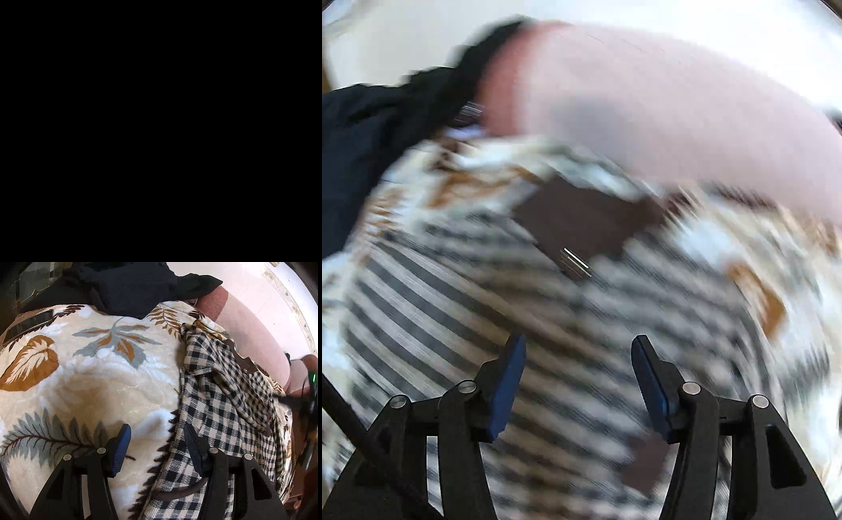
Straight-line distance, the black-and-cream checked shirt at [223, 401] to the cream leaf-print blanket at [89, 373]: 22.6 cm.
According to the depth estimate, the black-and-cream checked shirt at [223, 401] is 20.9 cm from the camera.
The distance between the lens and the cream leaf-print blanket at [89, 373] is 13.7 cm.
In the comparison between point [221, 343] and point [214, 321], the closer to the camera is point [221, 343].
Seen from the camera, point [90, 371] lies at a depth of 13.8 cm.
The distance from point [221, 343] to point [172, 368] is 24.3 cm.
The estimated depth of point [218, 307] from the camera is 36.2 cm.
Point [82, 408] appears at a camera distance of 12.3 cm.
